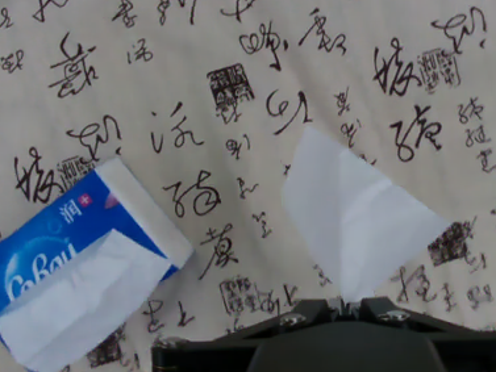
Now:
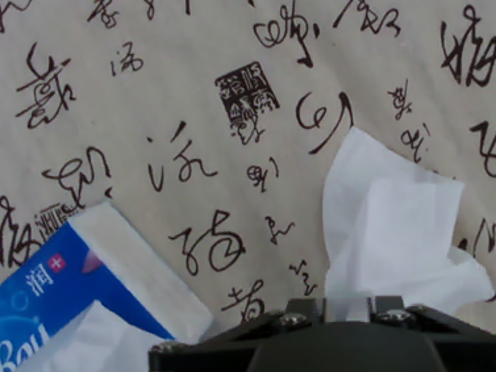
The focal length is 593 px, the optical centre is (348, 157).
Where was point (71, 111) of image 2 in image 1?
[93, 86]
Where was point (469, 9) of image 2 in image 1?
[394, 41]
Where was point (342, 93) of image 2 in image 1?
[301, 92]
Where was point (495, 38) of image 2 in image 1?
[411, 63]
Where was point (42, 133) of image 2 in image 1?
[70, 101]
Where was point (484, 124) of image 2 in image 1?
[400, 123]
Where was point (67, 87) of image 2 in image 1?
[91, 68]
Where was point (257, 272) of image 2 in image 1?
[228, 218]
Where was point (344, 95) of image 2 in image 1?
[302, 93]
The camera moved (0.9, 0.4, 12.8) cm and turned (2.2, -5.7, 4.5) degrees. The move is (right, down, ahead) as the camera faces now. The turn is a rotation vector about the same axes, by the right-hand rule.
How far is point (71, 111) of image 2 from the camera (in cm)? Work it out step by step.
In image 1: (93, 86)
Lens distortion: small
Corrected for the turn = (93, 86) rotated by (-2.2, 5.7, -4.5) degrees = (157, 128)
Shift in x = 157 - 71 = 86 px
Pixels from centre = 157 - 348 = -191 px
Depth = (focal length × move right - pixels from centre × move ahead) / shift = (593 × 0.9 - (-191) × 12.8) / 86 = (533.7 - (-2444.8)) / 86 = 2978.5 / 86 = 34.6 cm
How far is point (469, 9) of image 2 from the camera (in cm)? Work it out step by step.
In image 1: (394, 41)
Lens distortion: small
Corrected for the turn = (394, 41) rotated by (-2.2, 5.7, -4.5) degrees = (445, 58)
Shift in y = 58 - 9 = 49 px
Pixels from centre = 58 - 157 = -99 px
Depth = (focal length × move down - pixels from centre × move ahead) / shift = (593 × 0.4 - (-99) × 12.8) / 49 = (237.2 - (-1267.2)) / 49 = 1504.4 / 49 = 30.7 cm
